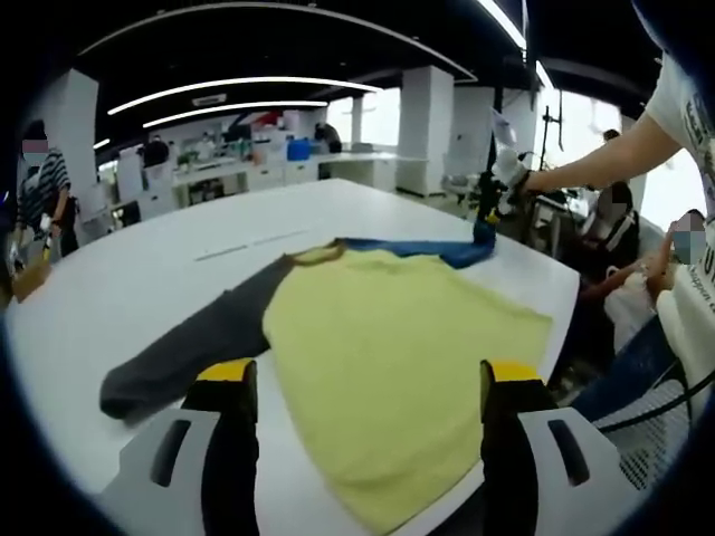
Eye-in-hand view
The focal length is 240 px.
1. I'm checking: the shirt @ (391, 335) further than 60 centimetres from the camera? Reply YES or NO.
NO
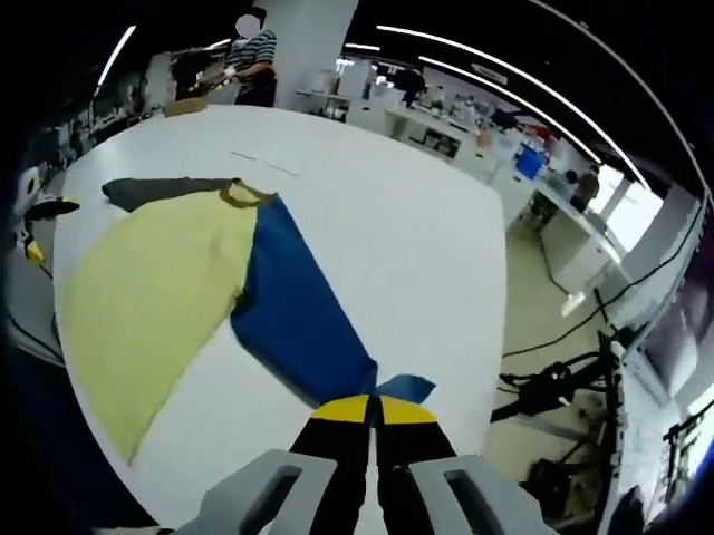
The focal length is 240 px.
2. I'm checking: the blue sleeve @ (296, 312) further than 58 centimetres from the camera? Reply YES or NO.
NO
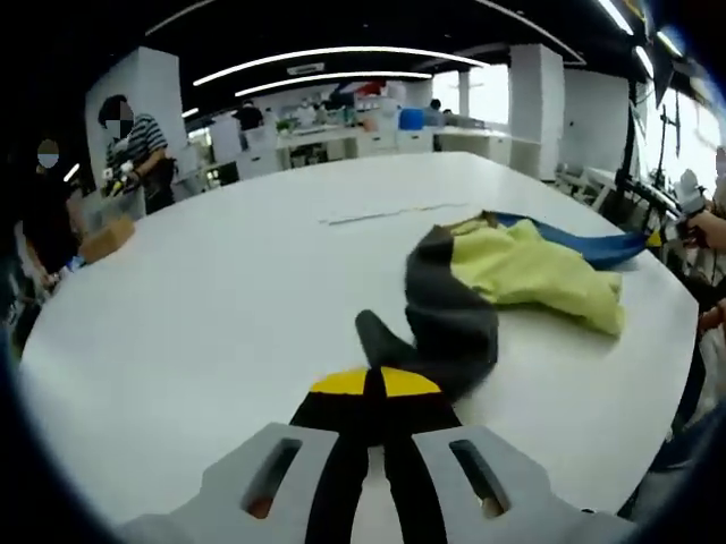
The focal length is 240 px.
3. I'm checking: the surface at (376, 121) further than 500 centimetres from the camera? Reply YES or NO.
NO
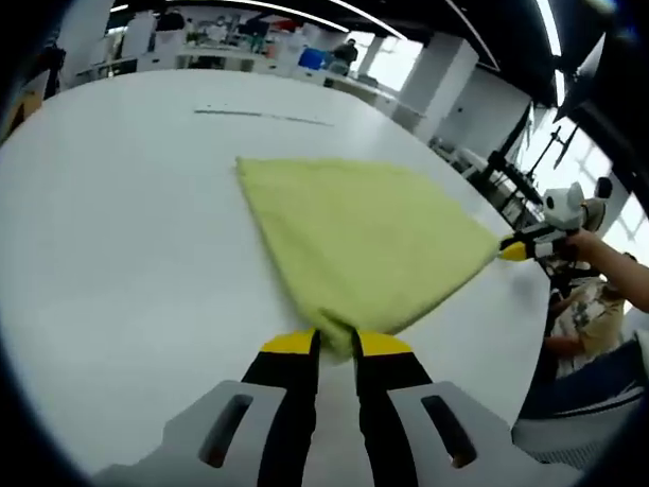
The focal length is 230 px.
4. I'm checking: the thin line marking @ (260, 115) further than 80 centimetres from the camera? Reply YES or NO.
NO
